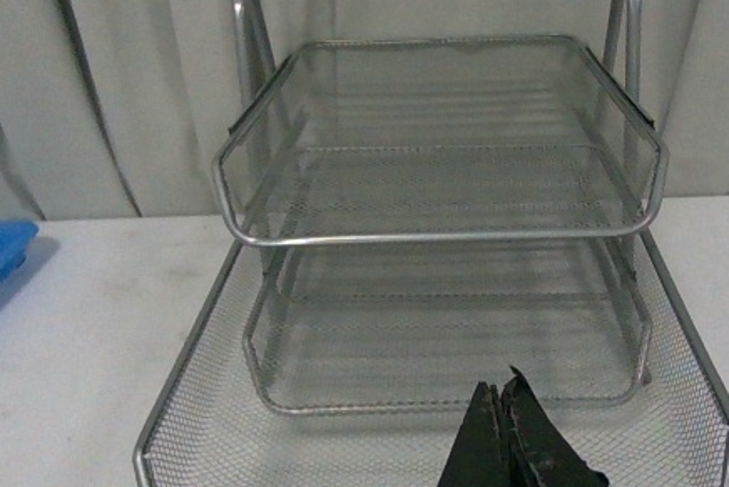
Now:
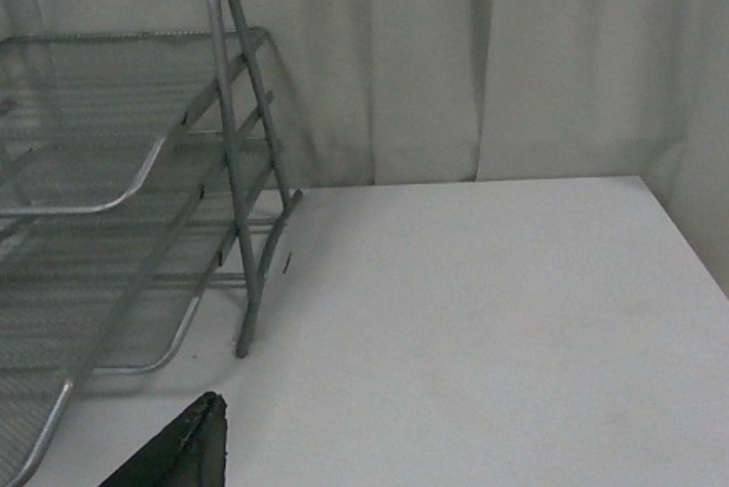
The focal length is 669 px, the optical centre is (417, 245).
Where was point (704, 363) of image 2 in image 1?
hidden
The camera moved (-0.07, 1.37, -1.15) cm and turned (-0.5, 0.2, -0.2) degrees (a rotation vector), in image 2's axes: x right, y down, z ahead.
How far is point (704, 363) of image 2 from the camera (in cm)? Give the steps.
Match in image 1: hidden, so can't triangulate
Estimated depth ≈ 50.1 cm
